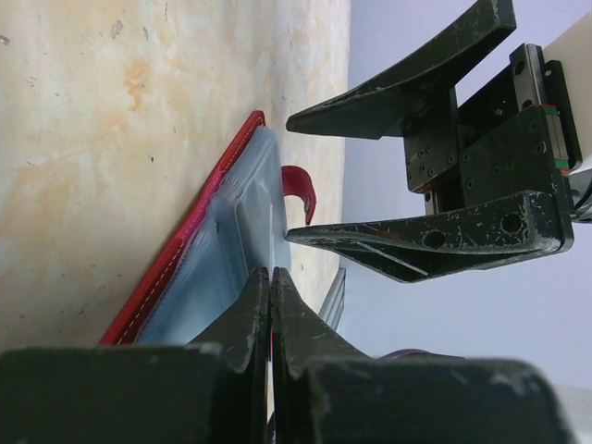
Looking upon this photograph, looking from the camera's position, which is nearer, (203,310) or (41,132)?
(41,132)

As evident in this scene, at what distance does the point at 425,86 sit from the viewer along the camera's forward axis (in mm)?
211

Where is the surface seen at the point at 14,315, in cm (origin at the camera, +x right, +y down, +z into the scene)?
(-5.7, 1.9, 7.6)

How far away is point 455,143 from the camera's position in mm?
212

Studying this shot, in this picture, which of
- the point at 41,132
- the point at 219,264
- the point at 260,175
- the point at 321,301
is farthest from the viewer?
the point at 321,301

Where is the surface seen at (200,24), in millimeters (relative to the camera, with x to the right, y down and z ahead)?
(-35, -72, 144)

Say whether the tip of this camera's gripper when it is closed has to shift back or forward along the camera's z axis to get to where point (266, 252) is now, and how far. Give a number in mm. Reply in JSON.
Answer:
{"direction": "forward", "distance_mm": 32}

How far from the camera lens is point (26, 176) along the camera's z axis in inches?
3.02

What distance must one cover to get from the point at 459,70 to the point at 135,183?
0.544 feet

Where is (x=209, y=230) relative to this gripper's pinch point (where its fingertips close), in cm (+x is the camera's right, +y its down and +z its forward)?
(-2.3, -1.6, 0.2)

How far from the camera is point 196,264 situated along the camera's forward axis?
0.140m

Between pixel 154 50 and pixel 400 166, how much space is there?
0.587m

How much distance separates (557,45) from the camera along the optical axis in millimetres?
177

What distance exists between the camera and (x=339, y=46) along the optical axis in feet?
1.605

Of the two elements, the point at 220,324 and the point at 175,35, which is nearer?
the point at 220,324

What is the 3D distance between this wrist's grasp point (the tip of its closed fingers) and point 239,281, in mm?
24

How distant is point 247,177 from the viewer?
0.170 metres

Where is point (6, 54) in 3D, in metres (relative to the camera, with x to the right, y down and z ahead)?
(-0.054, -0.031, 0.071)

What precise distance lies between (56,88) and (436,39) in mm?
179

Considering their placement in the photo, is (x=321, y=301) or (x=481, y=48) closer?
(x=481, y=48)

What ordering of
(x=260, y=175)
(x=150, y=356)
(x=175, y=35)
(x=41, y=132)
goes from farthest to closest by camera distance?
(x=260, y=175) > (x=175, y=35) > (x=41, y=132) > (x=150, y=356)

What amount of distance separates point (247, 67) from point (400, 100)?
0.085 m

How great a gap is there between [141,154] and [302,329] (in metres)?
0.069

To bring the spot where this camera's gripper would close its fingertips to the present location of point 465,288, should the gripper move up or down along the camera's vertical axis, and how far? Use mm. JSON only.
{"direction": "down", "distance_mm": 90}

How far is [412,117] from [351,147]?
43.8 centimetres

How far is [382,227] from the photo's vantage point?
0.196m

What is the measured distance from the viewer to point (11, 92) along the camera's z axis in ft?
0.237
